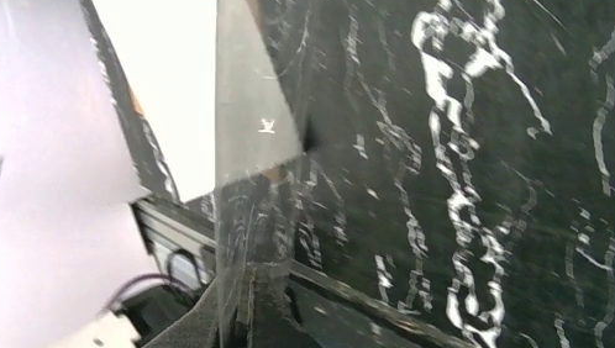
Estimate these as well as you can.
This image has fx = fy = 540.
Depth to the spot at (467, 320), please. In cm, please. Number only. 35.3
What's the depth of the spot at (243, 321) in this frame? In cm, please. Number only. 9.7
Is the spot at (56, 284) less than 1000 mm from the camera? Yes.
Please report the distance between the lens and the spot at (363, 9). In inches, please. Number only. 13.0
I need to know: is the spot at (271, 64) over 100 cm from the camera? No.
